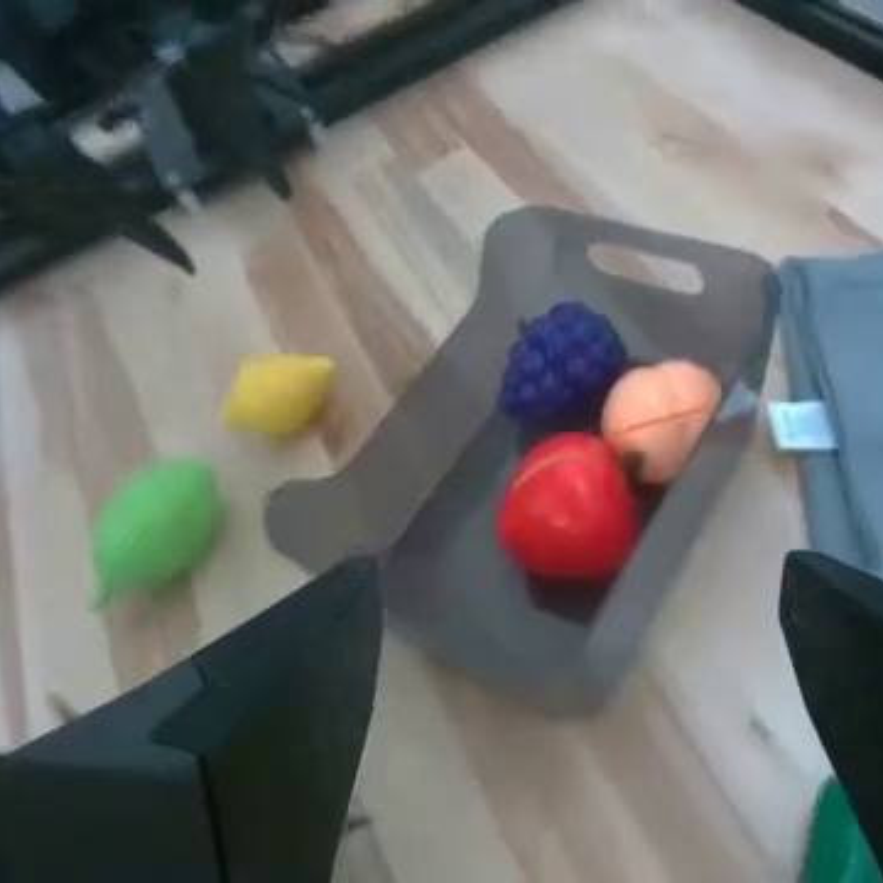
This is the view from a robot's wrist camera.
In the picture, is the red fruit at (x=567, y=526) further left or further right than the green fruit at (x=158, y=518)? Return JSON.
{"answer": "right"}
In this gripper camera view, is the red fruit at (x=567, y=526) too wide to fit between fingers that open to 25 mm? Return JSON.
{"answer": true}
